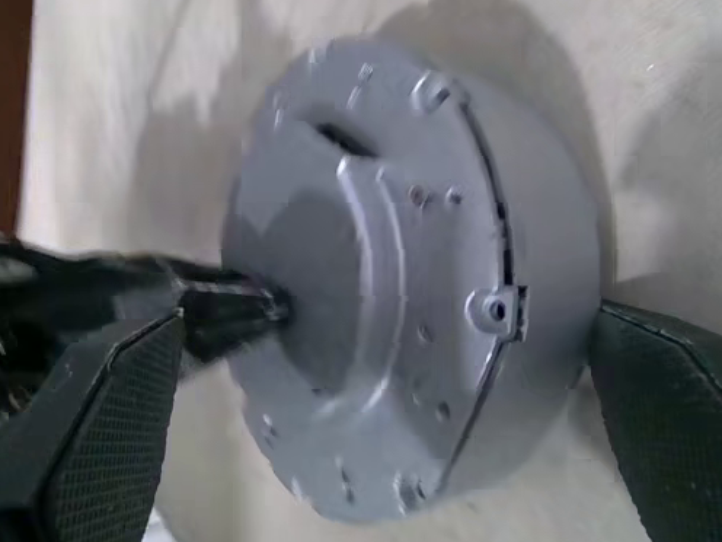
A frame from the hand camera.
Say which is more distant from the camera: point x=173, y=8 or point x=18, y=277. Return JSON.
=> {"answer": "point x=173, y=8"}
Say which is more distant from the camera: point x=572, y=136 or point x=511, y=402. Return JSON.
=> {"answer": "point x=572, y=136"}
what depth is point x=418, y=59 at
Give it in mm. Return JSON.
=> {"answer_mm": 96}
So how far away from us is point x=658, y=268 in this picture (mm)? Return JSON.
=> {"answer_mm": 99}
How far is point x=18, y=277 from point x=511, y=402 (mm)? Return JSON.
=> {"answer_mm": 121}
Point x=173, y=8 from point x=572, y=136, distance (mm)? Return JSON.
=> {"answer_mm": 217}
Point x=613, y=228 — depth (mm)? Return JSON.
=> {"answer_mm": 104}
